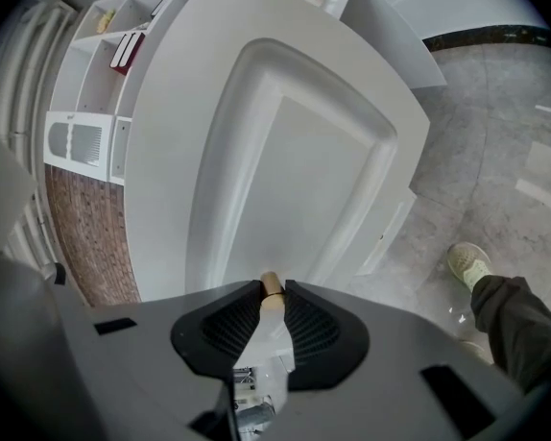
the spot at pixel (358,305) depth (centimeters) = 6.8
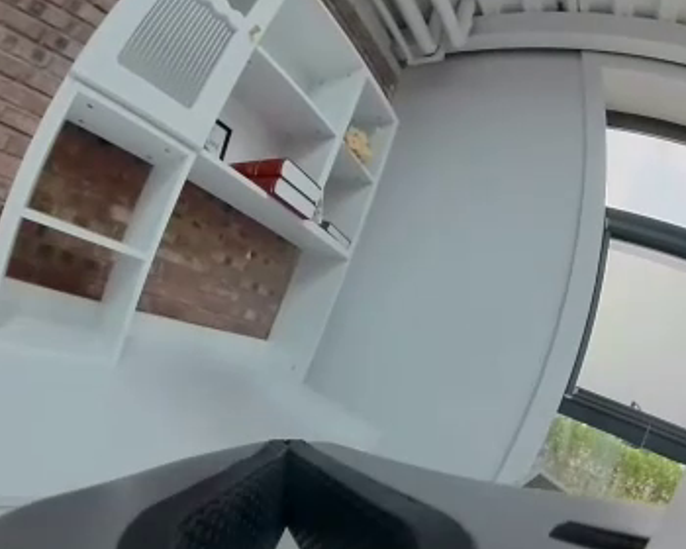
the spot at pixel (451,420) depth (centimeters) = 108.9
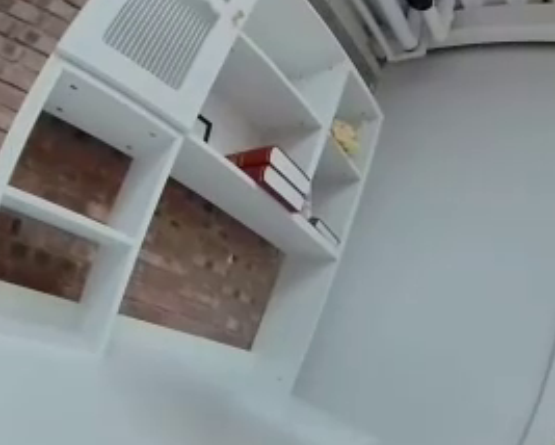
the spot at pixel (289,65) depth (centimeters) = 122.9
